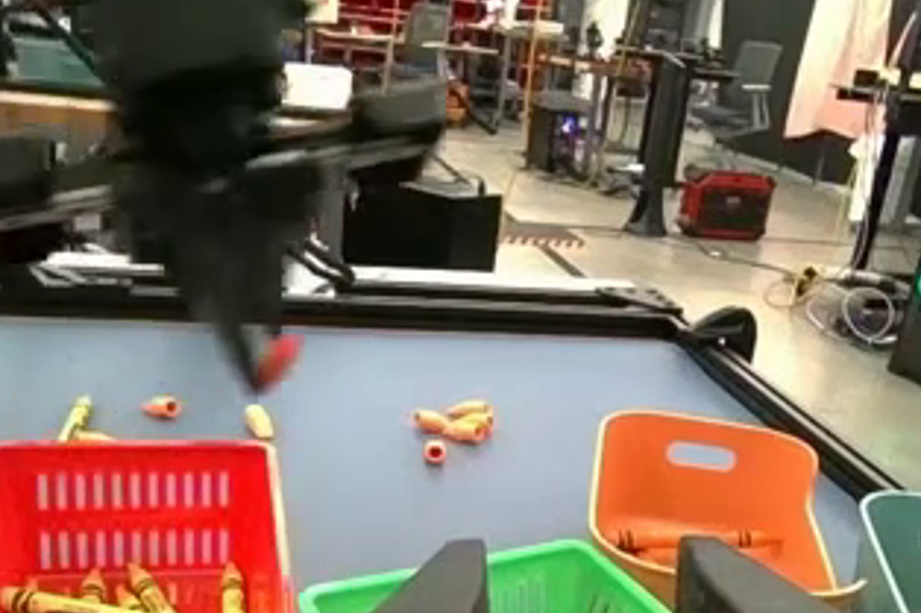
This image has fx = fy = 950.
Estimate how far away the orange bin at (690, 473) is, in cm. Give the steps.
True size ≈ 10.2 cm
Opposite edges: (591, 507), (811, 507)
Size in the image = 811 - 591 = 220 px
Depth = focal length · true size / size in the image = 950 · 10.2 / 220 = 44.0 cm
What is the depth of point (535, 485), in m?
0.524
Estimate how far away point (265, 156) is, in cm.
33.6
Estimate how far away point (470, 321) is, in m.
0.776
